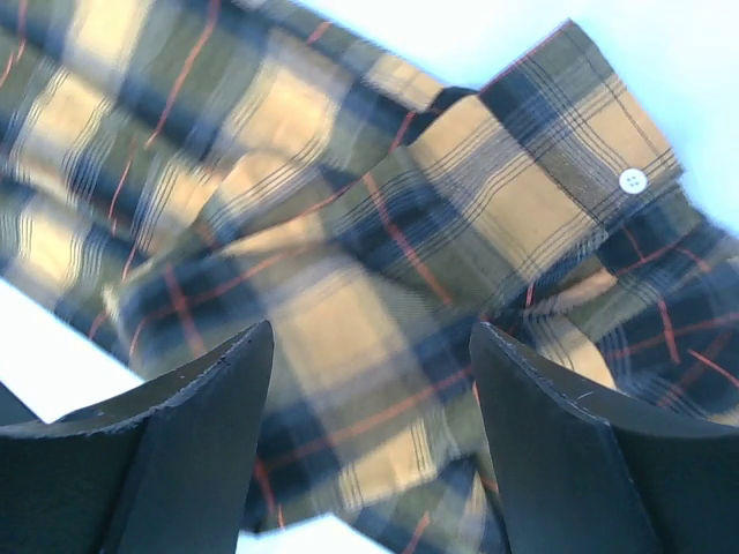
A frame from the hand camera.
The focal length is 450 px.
* **the cuffed sleeve located at (543, 173) / the surface at (470, 468) distance:** 170 millimeters.
* **the cuffed sleeve located at (543, 173) z-depth:** 236 millimeters.
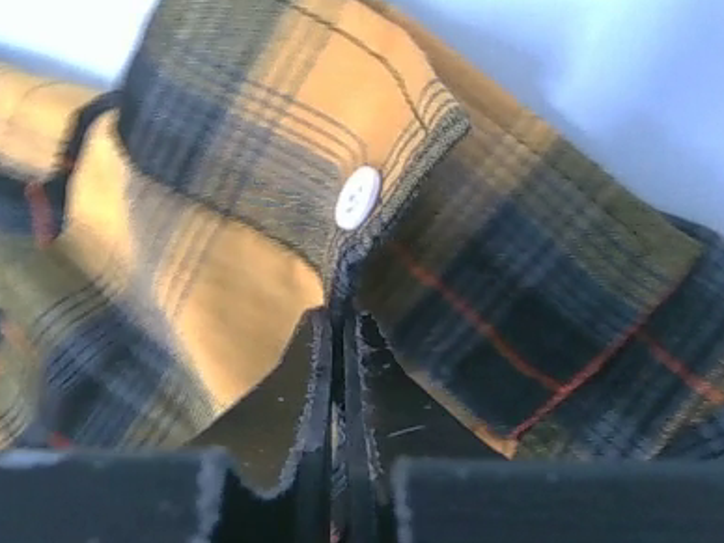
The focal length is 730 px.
* **the white button located at (357, 198) / the surface at (53, 68) distance:** 107 millimeters.
* **the surface at (715, 196) z-depth:** 136 millimeters.
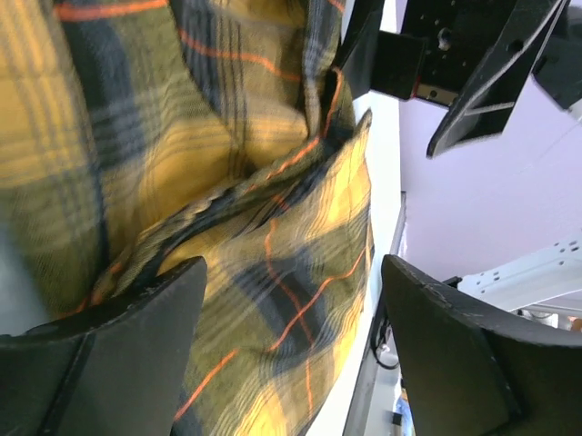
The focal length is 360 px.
* **the surface at (320, 49) / the plaid cloth located at (264, 272) distance:** 114 millimeters.
* **the surface at (227, 81) z-depth:** 138 millimeters.
